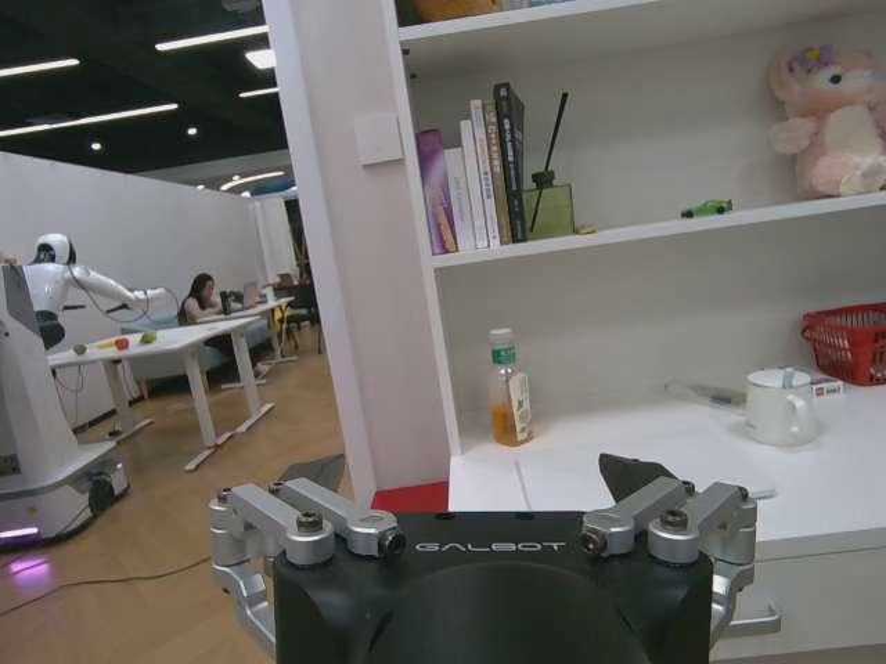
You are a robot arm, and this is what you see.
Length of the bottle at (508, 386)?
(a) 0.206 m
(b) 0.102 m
a
